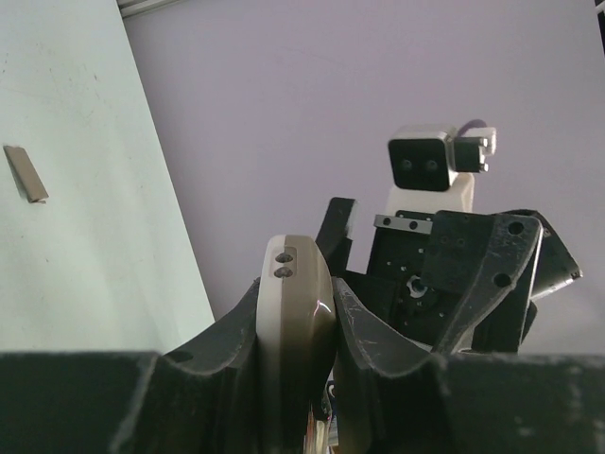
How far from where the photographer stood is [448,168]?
24.8 cm

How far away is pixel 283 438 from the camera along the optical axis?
0.09m

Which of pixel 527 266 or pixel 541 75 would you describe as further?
pixel 541 75

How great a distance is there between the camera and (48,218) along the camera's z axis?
38.7 centimetres

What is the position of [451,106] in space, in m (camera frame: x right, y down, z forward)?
(0.304, -0.258, 0.767)

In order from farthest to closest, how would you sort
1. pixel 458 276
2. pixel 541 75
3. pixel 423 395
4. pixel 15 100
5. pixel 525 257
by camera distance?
pixel 541 75, pixel 15 100, pixel 458 276, pixel 525 257, pixel 423 395

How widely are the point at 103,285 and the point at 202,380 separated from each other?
46.4 centimetres

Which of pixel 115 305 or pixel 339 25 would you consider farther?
pixel 339 25

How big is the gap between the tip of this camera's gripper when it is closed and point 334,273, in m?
0.11

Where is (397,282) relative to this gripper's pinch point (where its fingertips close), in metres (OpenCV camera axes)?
(0.064, 0.018, 0.102)

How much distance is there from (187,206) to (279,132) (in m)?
0.26

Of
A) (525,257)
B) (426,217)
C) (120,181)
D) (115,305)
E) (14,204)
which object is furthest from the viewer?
(120,181)

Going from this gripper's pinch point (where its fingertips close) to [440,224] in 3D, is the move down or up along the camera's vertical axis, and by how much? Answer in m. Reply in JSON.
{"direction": "up", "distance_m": 0.021}

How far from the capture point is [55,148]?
0.43 metres

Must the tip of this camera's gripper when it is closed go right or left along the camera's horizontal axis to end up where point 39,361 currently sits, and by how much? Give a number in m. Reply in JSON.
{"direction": "left", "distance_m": 0.023}

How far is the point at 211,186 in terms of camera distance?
2.655 ft

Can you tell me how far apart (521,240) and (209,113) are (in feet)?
2.39

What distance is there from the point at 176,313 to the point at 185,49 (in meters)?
0.56

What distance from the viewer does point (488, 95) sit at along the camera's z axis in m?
0.76

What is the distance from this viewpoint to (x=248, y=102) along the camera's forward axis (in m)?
0.79

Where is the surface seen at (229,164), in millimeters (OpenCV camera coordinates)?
(-167, -143, 804)

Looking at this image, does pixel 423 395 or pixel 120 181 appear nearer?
pixel 423 395

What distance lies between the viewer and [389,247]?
0.885ft

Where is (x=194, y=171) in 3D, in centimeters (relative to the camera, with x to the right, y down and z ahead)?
(-24.4, -12.8, 80.8)

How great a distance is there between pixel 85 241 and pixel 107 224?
0.06 metres

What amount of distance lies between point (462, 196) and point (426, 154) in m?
0.04

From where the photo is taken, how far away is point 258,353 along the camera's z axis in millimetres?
91
